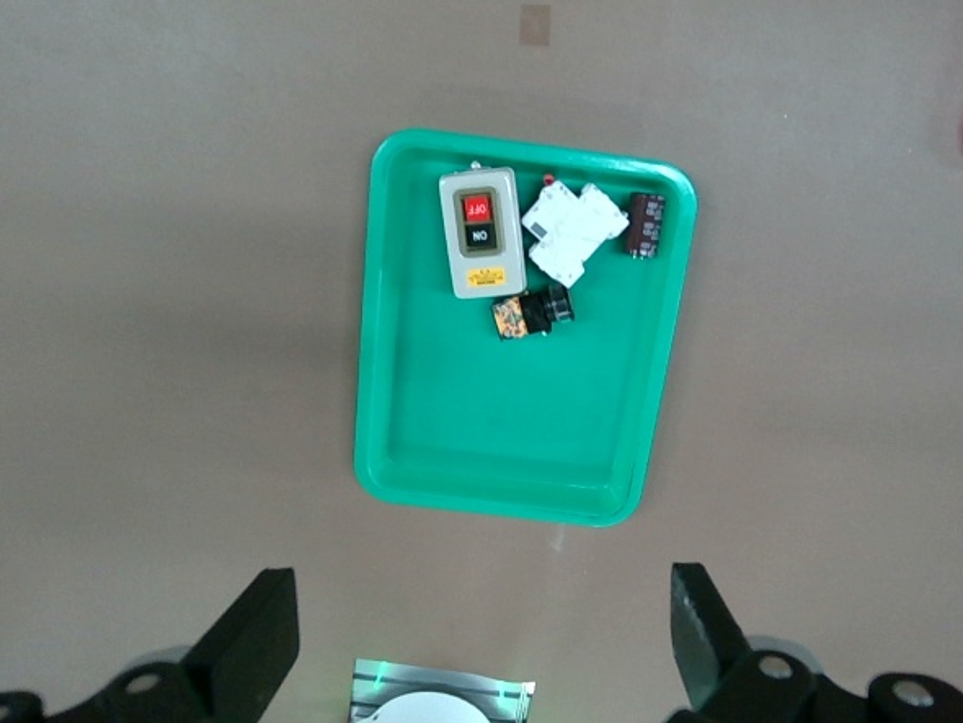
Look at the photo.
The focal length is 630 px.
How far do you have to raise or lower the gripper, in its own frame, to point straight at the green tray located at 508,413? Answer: Down by 45 millimetres.
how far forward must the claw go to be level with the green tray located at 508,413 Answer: 421 millimetres.
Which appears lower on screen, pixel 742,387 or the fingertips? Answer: The fingertips.
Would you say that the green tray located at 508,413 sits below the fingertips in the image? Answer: No.
